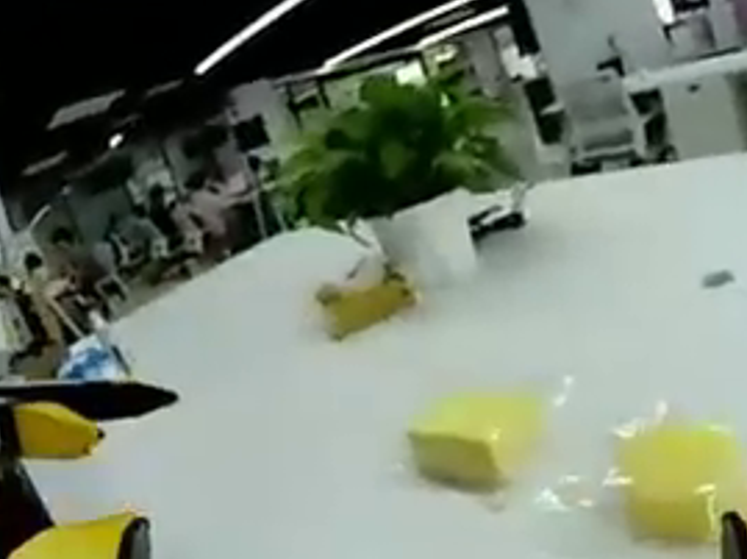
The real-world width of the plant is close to 19 centimetres.
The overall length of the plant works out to 36 centimetres.
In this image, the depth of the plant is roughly 82 centimetres.
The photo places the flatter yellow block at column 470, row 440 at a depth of 41 centimetres.
